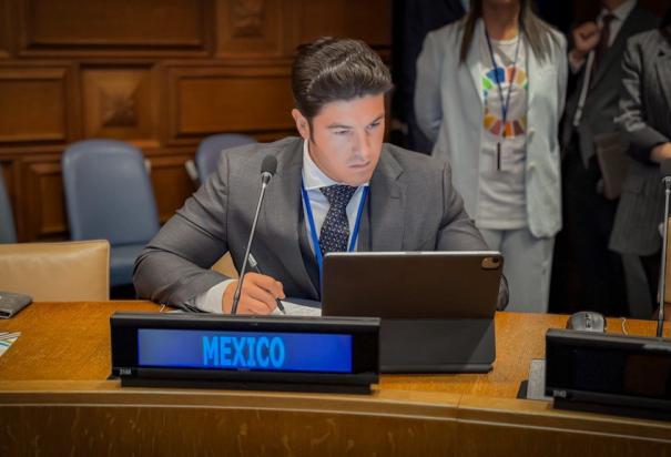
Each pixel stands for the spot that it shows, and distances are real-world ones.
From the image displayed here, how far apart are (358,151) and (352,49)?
0.95 feet

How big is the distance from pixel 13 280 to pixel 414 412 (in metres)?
2.02

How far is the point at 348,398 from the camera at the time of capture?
3536 mm

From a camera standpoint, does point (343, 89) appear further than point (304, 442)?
Yes

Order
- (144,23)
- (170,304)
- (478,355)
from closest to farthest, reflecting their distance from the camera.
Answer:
(478,355), (170,304), (144,23)

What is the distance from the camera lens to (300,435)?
3532 millimetres

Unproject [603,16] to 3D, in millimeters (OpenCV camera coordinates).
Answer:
(1101, -871, 8639)

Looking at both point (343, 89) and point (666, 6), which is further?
point (666, 6)

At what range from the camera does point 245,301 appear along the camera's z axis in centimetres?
422

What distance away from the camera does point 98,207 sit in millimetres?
8548

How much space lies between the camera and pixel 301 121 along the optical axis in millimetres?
4824

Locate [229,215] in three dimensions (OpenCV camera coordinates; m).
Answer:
(-0.25, -0.03, 5.03)

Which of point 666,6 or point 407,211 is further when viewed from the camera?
point 666,6

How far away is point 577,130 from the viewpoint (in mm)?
8806

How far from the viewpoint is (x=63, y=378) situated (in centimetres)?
389

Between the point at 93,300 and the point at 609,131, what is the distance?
3635mm

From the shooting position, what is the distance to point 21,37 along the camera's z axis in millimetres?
8859

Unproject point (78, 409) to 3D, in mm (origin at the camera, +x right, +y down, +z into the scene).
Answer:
(-439, 309, 3593)

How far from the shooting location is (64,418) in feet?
11.8

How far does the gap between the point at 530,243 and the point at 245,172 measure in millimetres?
2943

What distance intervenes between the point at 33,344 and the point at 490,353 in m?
0.97

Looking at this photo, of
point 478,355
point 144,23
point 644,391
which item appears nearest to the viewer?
point 644,391

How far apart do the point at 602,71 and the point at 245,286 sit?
4445mm
